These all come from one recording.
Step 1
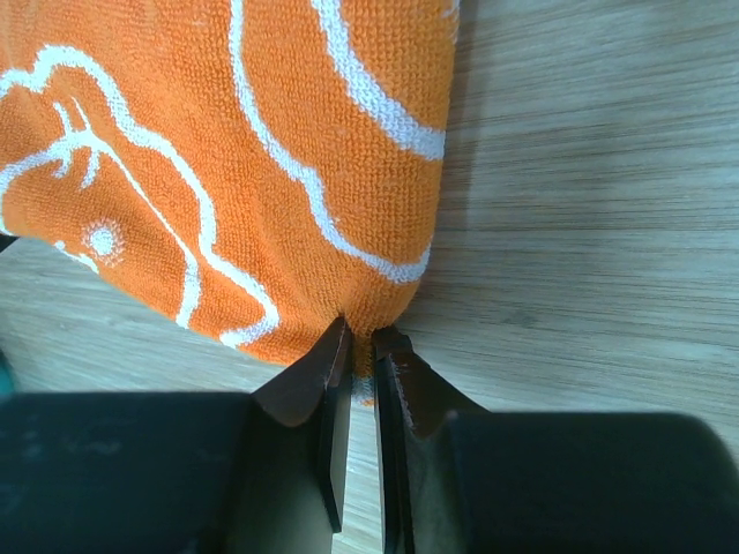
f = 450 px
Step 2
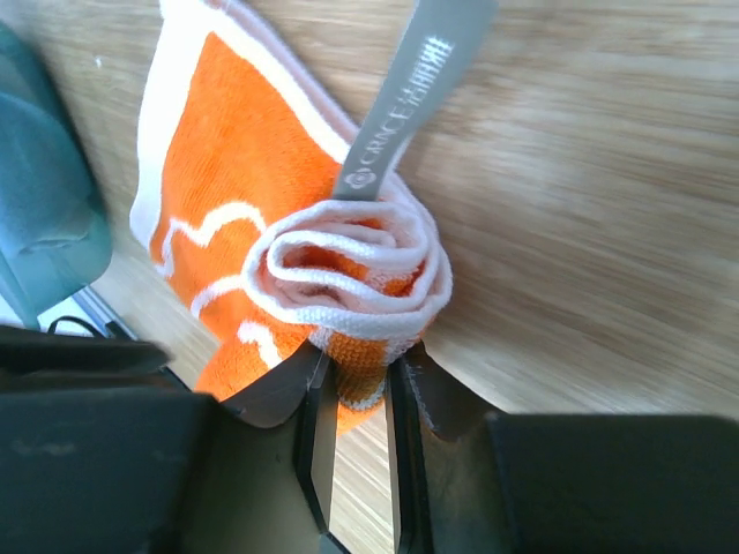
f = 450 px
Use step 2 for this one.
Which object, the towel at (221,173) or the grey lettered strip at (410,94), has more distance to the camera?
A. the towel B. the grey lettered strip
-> A
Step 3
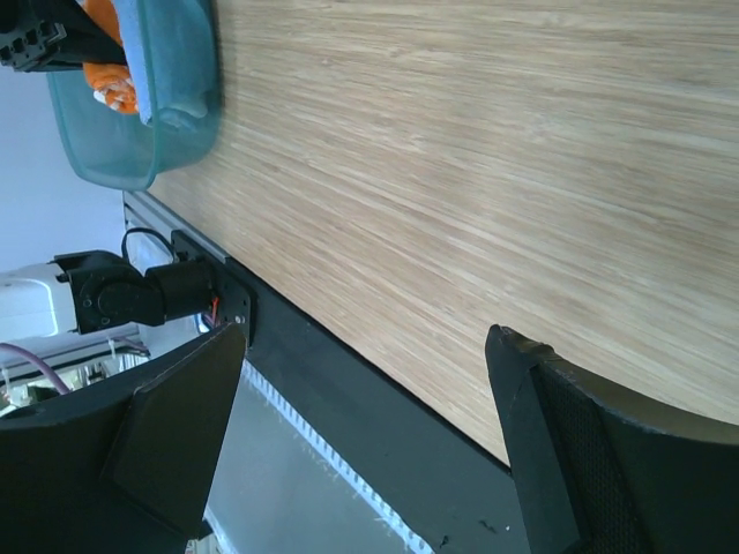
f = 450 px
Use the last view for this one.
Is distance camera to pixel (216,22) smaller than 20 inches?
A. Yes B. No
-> A
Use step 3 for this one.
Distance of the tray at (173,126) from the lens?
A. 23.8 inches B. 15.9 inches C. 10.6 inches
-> B
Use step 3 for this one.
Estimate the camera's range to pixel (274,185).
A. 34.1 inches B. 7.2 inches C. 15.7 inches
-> C
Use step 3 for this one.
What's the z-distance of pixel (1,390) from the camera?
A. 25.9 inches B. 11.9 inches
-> A
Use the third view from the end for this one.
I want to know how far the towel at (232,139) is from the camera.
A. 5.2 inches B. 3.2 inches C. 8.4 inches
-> A
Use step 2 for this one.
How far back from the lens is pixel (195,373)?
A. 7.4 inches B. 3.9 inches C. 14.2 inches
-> C
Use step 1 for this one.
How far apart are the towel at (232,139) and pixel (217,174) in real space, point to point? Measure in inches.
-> 0.6 inches
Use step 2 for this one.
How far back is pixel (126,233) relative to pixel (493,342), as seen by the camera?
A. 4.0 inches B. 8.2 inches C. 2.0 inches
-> B
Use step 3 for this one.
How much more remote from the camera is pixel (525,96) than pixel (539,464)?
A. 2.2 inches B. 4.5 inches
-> B
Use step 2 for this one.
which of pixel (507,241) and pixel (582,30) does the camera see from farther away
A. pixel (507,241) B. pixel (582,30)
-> A
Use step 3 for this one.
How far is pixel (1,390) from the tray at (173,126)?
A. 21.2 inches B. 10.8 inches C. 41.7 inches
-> A
